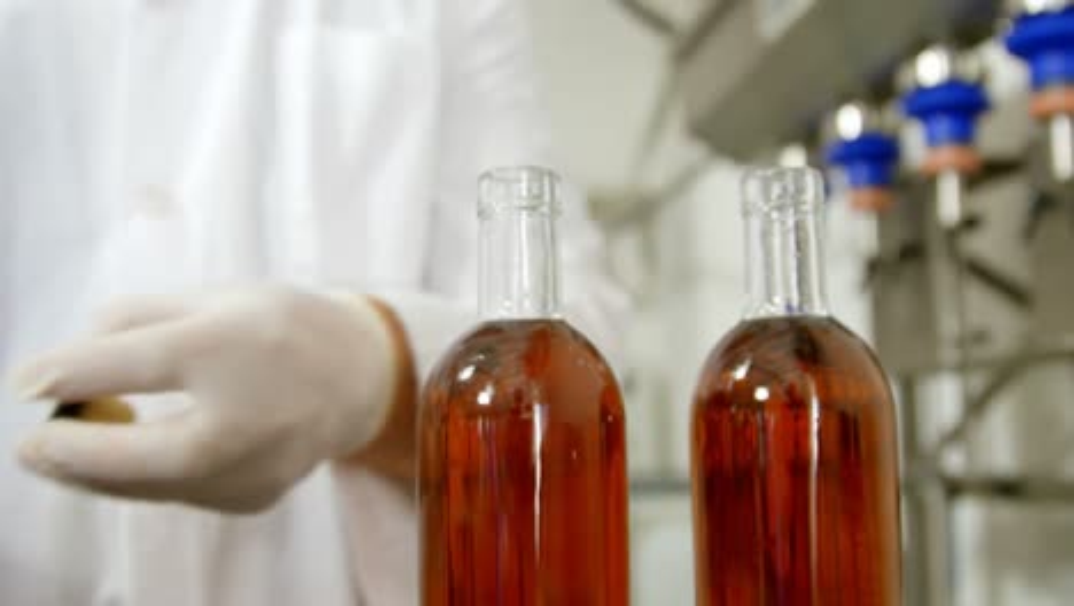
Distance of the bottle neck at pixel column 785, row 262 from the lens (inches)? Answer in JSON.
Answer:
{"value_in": 20.3}
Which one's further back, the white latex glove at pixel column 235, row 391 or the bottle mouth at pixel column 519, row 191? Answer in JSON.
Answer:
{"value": "white latex glove"}
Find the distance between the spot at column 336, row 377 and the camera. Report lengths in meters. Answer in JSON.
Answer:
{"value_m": 0.661}
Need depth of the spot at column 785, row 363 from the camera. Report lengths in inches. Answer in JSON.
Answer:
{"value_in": 19.4}
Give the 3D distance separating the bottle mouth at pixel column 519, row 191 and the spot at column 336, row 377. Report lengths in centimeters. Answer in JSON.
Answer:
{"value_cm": 18.5}
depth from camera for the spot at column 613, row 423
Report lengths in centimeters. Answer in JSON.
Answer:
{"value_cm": 50.0}
